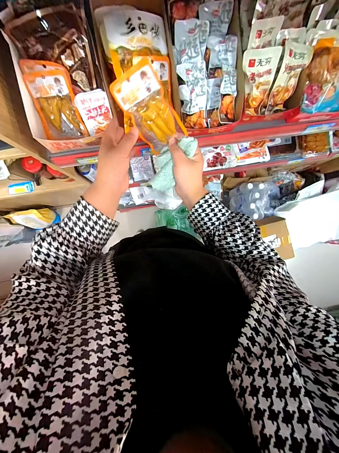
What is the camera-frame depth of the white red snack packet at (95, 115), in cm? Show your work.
Edges: (82, 92), (101, 133)
Real size across the view ≈ 10.6 cm
Apparent size = √((101 - 82)² + (133 - 92)²) = 45 px
Focal length ≈ 180 px
Depth = focal length × real size / apparent size = 180 × 10.6 / 45 = 42.4 cm
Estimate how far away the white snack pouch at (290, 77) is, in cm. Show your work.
Edges: (293, 41), (272, 113)
Real size across the view ≈ 18.4 cm
Apparent size = √((293 - 272)² + (113 - 41)²) = 75 px
Depth = focal length × real size / apparent size = 180 × 18.4 / 75 = 44.2 cm
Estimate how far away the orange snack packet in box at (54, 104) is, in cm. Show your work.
Edges: (44, 71), (65, 139)
Real size across the view ≈ 16.8 cm
Apparent size = √((65 - 44)² + (139 - 71)²) = 71 px
Depth = focal length × real size / apparent size = 180 × 16.8 / 71 = 42.6 cm
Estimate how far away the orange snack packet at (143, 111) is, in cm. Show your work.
Edges: (136, 63), (184, 135)
Real size across the view ≈ 16.3 cm
Apparent size = √((184 - 136)² + (135 - 63)²) = 87 px
Depth = focal length × real size / apparent size = 180 × 16.3 / 87 = 33.7 cm
